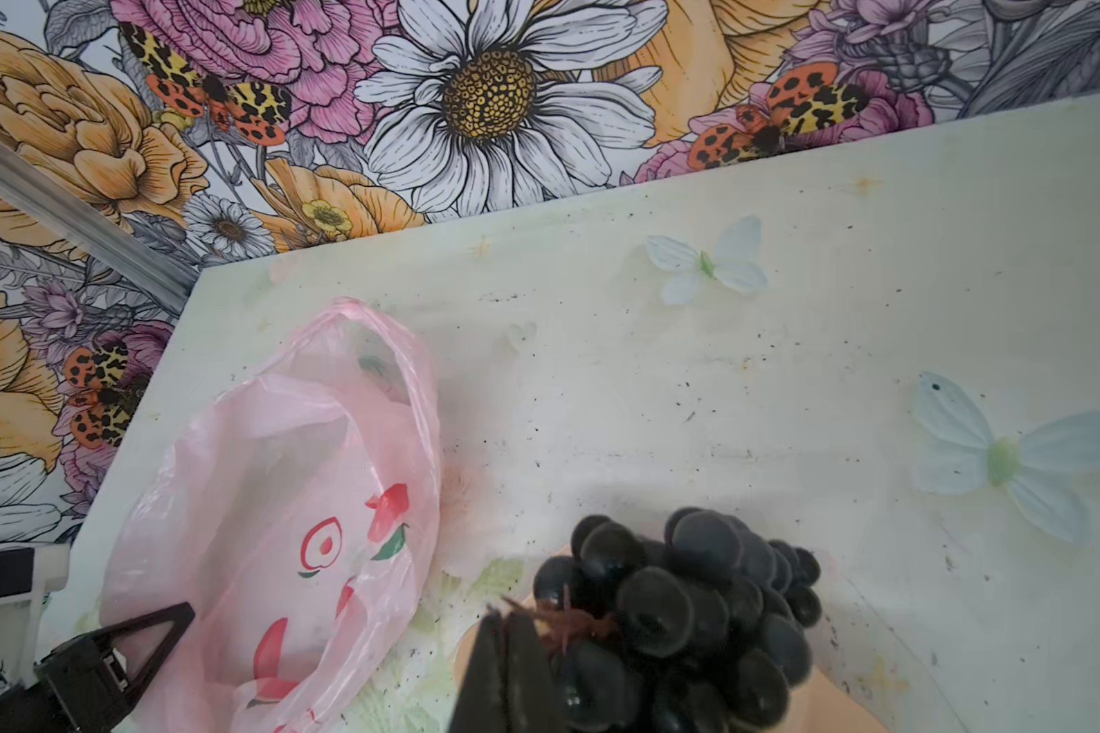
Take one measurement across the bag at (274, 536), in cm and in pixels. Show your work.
Real span ≈ 22.9 cm
Edges: (165, 461), (406, 627)
Span in pixels = √((406 - 165)² + (627 - 461)²) = 293 px
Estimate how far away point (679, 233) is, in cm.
46.8
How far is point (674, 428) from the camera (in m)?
0.386
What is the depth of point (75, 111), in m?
0.527
